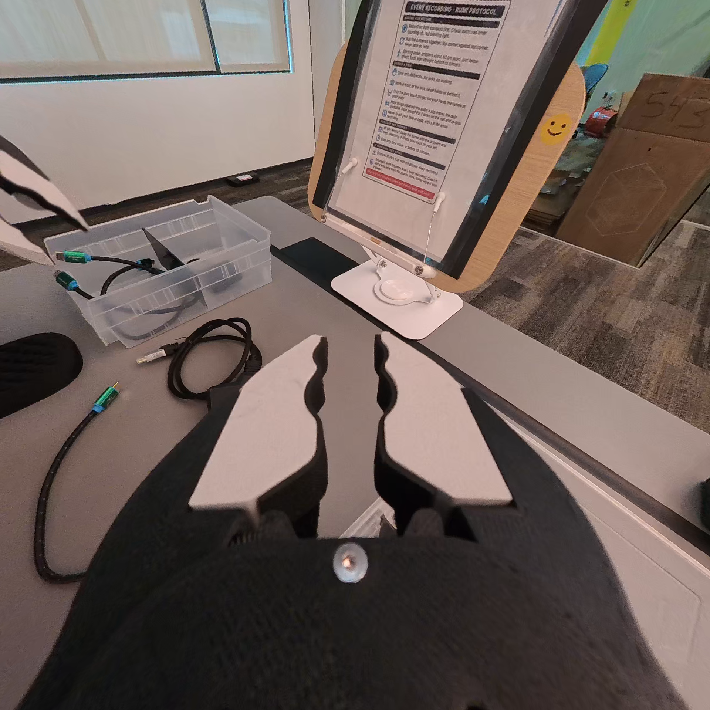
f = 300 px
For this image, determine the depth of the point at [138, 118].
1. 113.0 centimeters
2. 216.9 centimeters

2

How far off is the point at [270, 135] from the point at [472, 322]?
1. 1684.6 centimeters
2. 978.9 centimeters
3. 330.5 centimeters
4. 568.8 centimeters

3

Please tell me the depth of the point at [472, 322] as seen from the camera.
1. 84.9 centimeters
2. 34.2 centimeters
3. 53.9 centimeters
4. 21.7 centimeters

3

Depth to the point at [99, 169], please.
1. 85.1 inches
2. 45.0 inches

1

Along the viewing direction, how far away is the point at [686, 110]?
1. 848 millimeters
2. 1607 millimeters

2

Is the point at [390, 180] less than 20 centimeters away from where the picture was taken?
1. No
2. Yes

1

